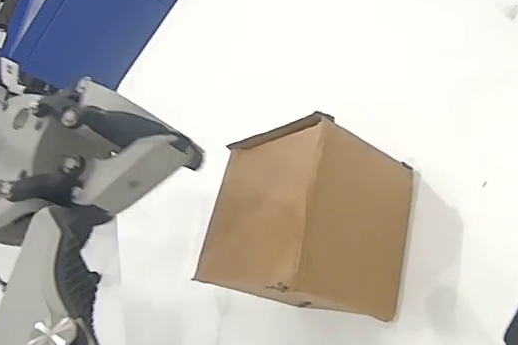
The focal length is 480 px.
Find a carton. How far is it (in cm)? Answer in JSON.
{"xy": [303, 239], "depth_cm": 21.6}
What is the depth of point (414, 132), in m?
0.288
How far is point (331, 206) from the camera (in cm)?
22.9
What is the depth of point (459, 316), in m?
0.226
